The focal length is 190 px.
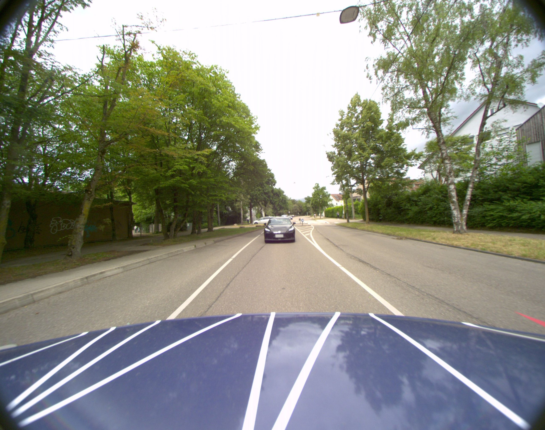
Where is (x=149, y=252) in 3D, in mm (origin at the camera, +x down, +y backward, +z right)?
(1895, -10378, -6730)

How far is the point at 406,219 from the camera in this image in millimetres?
18525

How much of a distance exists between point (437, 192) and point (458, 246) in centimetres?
806

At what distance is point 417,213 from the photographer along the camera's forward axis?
16.5 m

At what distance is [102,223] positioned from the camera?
1741 cm

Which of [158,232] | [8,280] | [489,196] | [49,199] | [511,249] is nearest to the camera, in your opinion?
[8,280]

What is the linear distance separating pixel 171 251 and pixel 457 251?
41.1ft

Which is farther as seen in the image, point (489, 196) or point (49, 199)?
point (49, 199)

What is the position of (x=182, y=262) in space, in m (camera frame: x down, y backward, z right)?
(1.74, -7.36, -3.50)

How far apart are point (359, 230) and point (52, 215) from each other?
24.3m

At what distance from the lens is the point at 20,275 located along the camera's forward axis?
236 inches

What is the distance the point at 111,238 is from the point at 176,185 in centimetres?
1205

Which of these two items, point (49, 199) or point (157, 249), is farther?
point (49, 199)

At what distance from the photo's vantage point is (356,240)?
1159 centimetres

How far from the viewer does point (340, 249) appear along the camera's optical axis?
29.2 ft

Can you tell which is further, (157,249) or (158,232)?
(158,232)

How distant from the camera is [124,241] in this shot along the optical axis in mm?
16695

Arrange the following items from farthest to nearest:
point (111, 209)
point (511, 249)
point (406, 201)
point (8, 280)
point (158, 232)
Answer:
point (158, 232), point (406, 201), point (111, 209), point (511, 249), point (8, 280)

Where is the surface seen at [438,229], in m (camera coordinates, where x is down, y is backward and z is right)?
(0.87, -13.65, 11.73)

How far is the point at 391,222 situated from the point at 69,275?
24.9 meters

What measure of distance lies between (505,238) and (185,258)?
45.3ft

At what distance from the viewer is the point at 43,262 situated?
8.48 metres

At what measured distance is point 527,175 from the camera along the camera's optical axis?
977 centimetres
